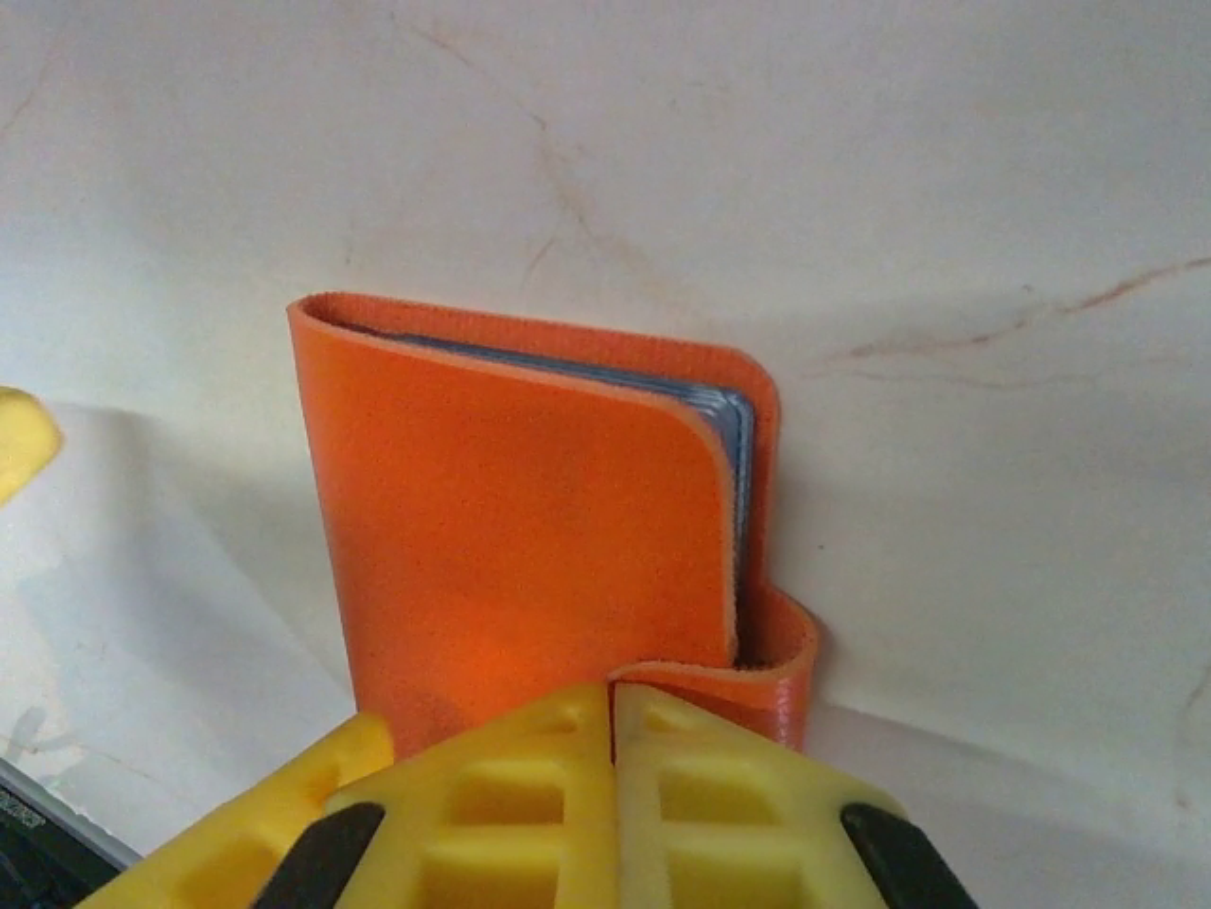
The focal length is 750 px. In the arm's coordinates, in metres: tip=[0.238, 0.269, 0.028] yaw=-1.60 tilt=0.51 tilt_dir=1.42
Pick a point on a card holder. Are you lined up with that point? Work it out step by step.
Card holder: at (511, 533)
Going straight down, the gripper lands at: (669, 647)
Offset right in the image ≈ -0.017 m
Offset up in the image ≈ 0.021 m
Image right, in the arm's axes = (cos(yaw), sin(yaw)) = (cos(-1.60), sin(-1.60)) = (-0.029, -1.000)
Image up, in the arm's axes = (-sin(yaw), cos(yaw)) = (1.000, -0.029)
Move = offset right · image right + offset up · image up = -0.017 · (-0.029, -1.000) + 0.021 · (1.000, -0.029) = (0.021, 0.016) m
New position = tip + move = (0.238, 0.269) + (0.021, 0.016) = (0.259, 0.285) m
Distance to move = √(0.021² + 0.016²) = 0.026 m
Lined up (within 0.02 m)? 0.026 ≥ 0.02, so no
